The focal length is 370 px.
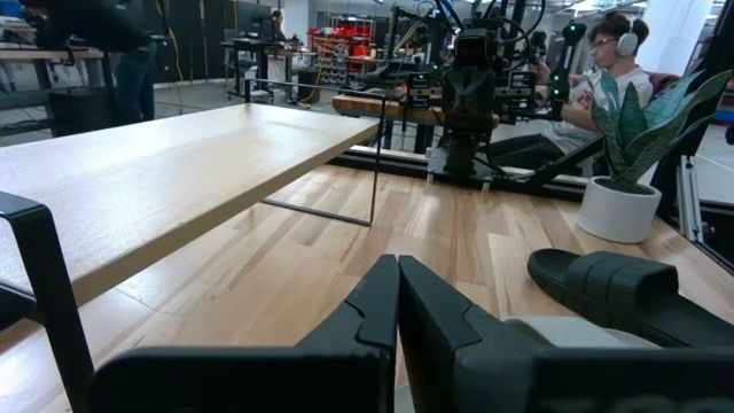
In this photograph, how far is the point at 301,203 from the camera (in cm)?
58.7

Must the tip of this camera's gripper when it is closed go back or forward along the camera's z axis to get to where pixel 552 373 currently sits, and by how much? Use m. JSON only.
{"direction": "back", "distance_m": 0.074}

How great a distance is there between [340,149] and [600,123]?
422 mm

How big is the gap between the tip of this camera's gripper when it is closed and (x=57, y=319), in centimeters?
13.1

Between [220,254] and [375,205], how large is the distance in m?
0.256

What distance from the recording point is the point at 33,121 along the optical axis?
307.9 centimetres

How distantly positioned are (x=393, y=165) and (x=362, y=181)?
95mm

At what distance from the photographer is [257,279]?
0.397 m

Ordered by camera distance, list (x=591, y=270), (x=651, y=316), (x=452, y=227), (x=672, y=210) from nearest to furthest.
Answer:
(x=651, y=316) < (x=591, y=270) < (x=452, y=227) < (x=672, y=210)

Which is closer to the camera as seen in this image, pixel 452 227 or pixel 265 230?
pixel 265 230

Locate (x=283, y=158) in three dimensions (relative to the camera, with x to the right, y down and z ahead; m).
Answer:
(-0.069, -0.041, 0.301)

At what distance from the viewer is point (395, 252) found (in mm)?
471

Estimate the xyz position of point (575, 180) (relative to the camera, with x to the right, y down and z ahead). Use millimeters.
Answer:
(405, -57, 726)

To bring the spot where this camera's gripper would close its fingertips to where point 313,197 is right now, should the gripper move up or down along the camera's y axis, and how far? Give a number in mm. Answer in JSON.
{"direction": "up", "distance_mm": 38}

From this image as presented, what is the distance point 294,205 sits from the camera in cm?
57.2

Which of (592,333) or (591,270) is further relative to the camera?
(591,270)

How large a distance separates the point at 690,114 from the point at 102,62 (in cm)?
367.1

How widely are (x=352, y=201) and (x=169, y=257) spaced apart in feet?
0.943

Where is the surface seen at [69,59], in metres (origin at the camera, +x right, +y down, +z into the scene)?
(-2.253, -1.130, 2.759)

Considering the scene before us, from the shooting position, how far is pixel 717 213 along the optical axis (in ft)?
2.159

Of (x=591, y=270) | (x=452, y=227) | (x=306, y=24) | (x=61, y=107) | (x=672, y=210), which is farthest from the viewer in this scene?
(x=306, y=24)

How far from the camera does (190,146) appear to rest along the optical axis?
0.313 metres

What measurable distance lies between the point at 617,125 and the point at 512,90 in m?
0.159

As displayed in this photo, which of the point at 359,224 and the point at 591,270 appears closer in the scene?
the point at 591,270

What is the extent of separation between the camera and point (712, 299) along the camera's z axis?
432 mm

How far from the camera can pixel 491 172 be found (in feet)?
2.386

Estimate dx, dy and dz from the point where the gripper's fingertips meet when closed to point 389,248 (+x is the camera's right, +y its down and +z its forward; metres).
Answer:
(0.016, 0.031, 0.370)
